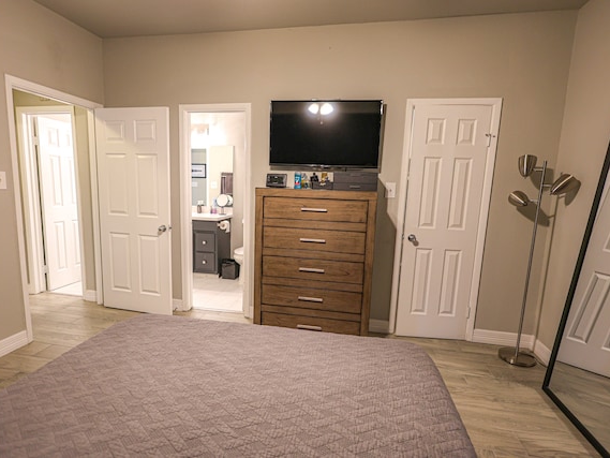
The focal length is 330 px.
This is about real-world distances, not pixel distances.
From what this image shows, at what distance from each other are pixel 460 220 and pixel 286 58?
218 cm

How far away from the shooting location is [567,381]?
225 cm

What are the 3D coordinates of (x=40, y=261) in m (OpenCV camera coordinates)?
(-3.24, 0.39, 3.88)

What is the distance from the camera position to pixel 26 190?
146 inches

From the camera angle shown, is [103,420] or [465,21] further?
[465,21]

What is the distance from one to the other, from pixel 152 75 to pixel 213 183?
1.88 m

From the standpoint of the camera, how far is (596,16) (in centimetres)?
246

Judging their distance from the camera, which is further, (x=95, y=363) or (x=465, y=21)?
(x=465, y=21)

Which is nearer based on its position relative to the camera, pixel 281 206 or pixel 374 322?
pixel 281 206

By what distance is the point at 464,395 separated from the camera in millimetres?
2326

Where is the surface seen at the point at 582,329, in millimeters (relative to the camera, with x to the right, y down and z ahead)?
(1829, 664, 2210)

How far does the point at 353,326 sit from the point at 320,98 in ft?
6.78

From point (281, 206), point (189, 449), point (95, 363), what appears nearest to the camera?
point (189, 449)

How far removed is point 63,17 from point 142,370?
3294 millimetres

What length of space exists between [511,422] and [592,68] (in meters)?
2.58

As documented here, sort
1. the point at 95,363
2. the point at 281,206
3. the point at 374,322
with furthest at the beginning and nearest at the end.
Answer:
the point at 374,322
the point at 281,206
the point at 95,363

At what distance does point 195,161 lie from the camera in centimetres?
495

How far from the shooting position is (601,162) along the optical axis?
7.66ft

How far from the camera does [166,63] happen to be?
10.5 feet

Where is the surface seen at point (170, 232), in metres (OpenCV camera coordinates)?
(-1.41, 0.03, 3.37)

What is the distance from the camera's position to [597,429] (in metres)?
1.91

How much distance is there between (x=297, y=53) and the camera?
301 centimetres

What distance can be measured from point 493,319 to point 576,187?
1.31m
